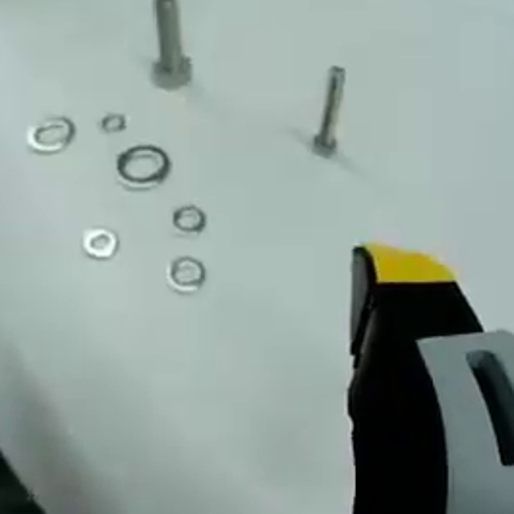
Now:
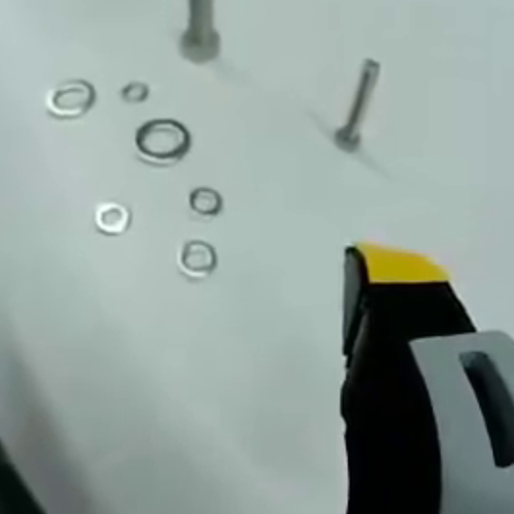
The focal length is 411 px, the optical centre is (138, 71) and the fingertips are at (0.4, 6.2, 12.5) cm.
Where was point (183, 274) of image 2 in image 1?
[174, 289]
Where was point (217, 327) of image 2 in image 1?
[212, 338]
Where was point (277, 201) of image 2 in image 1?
[260, 213]
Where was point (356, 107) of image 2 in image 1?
[328, 112]
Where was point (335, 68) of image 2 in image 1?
[305, 80]
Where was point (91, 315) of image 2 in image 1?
[88, 337]
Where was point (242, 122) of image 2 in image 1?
[219, 141]
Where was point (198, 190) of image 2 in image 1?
[181, 209]
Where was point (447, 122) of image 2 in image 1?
[421, 119]
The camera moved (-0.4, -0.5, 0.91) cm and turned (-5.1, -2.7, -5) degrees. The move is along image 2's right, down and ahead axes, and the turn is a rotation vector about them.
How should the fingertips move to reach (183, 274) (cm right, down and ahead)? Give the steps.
Match in image 1: (174, 289)
Lens distortion: too large to triangulate
Depth by eye ≈ 17.4 cm
Right of the camera ≈ 2.1 cm
Down from the camera ≈ 9.4 cm
From the fingertips = (right, down, depth) - fingertips = (2.1, 9.4, 17.4) - (0.4, 6.2, 12.5) = (1.7, 3.2, 4.9) cm
Would closing now pinch that exact spot? no
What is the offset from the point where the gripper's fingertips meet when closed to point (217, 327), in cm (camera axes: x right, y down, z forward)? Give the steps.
Match in image 1: (212, 338)
Lens distortion: too large to triangulate
Depth by eye ≈ 15.1 cm
Right of the camera ≈ 3.4 cm
Down from the camera ≈ 11.1 cm
From the fingertips = (right, down, depth) - fingertips = (3.4, 11.1, 15.1) - (0.4, 6.2, 12.5) = (3.0, 4.9, 2.6) cm
Would closing now pinch that exact spot? no
